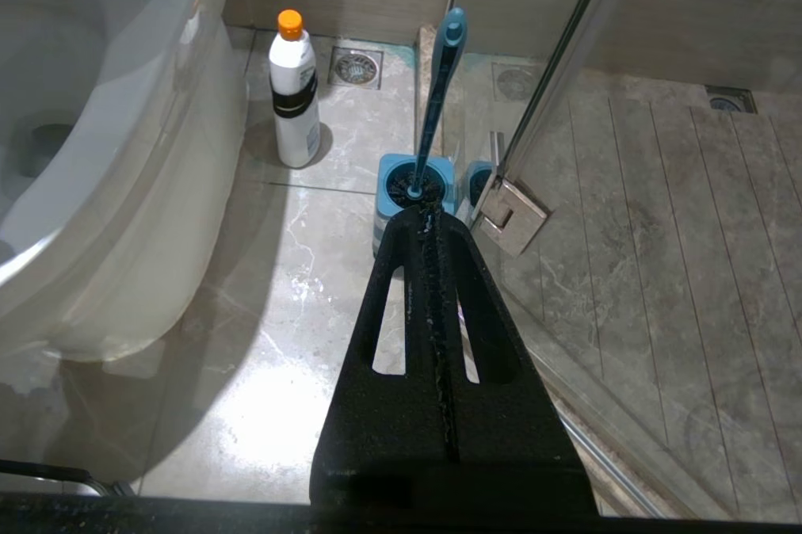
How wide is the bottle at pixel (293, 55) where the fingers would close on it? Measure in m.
0.065 m.
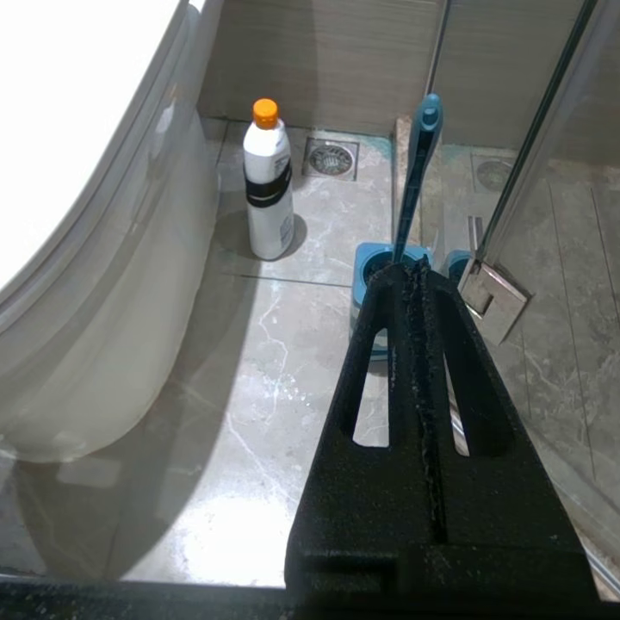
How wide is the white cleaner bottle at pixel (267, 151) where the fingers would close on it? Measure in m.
0.067 m.
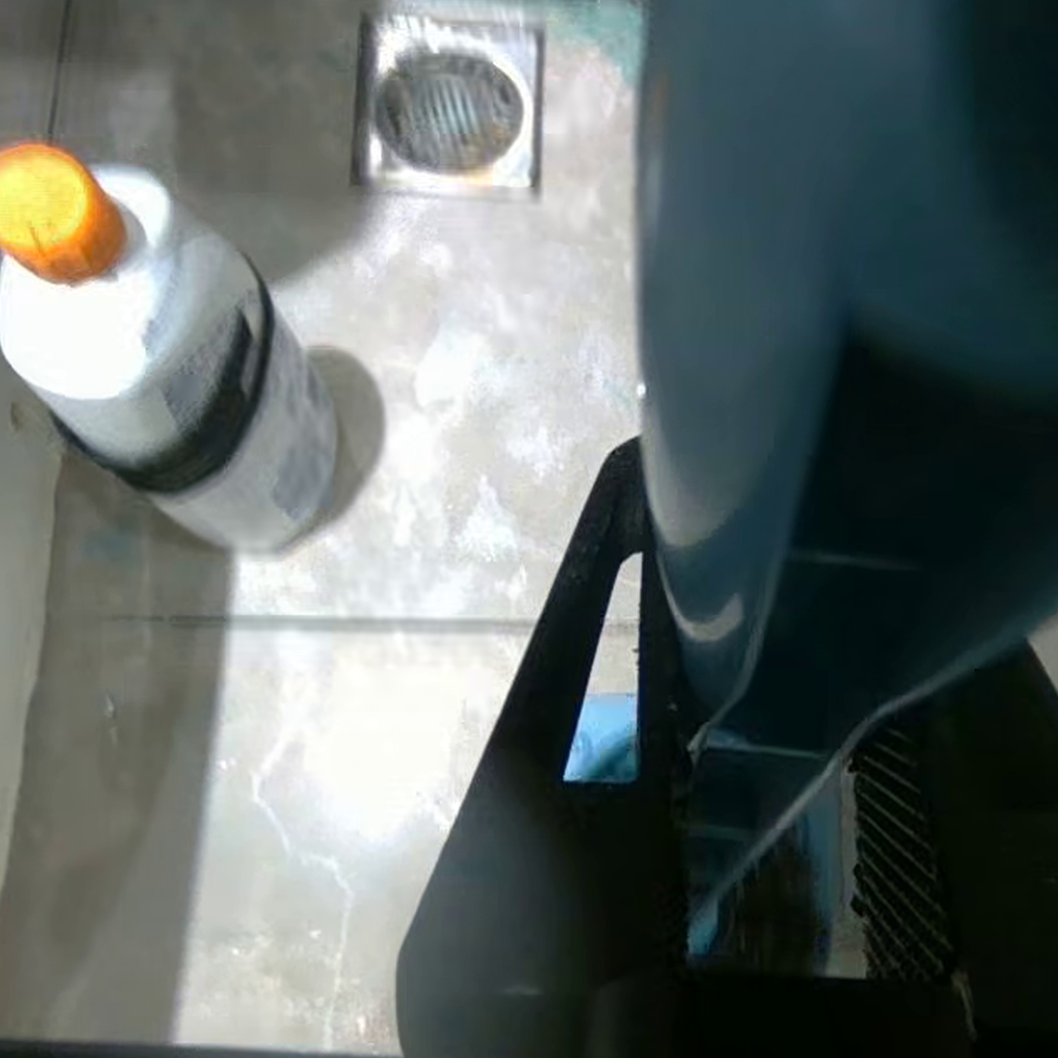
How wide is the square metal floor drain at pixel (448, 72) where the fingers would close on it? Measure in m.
0.098 m.
